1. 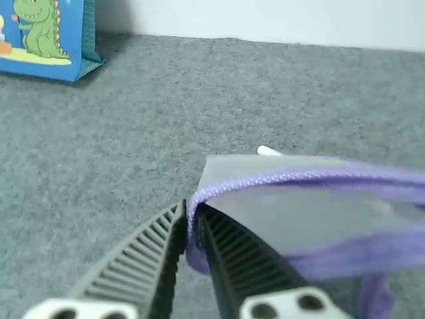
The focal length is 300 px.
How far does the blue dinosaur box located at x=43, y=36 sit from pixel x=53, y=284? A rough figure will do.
Around 13 in.
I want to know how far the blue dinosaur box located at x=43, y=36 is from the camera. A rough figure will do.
Around 16 in.
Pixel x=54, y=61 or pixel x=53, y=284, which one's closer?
Pixel x=53, y=284.
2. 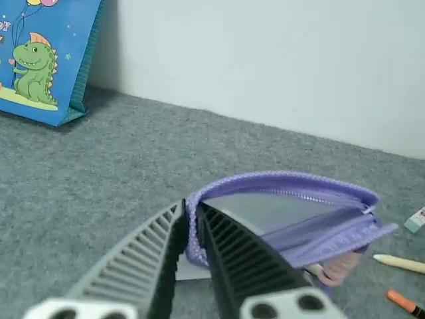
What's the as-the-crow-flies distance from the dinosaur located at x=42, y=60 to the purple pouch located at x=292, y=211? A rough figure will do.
Around 17 in.
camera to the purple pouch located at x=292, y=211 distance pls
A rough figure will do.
Around 6 in.
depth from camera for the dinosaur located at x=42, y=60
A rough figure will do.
Around 17 in.
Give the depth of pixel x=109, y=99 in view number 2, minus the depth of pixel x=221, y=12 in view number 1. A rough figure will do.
3 in.
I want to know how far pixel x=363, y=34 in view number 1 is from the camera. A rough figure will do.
Around 17 in.
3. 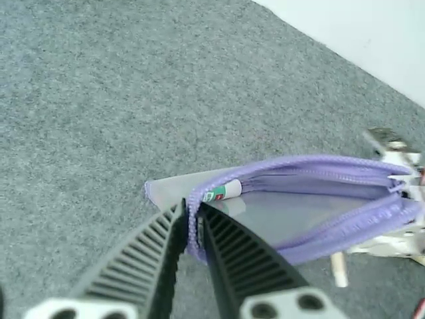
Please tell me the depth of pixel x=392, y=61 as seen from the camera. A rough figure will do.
Around 17 in.
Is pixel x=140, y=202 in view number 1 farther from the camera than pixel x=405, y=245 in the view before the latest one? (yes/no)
No.
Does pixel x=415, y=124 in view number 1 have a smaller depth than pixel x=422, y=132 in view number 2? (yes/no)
Yes.
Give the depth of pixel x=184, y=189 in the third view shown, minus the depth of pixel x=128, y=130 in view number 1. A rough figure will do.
-2 in.
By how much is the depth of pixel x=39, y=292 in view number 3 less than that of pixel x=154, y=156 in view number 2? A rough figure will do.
7 in.
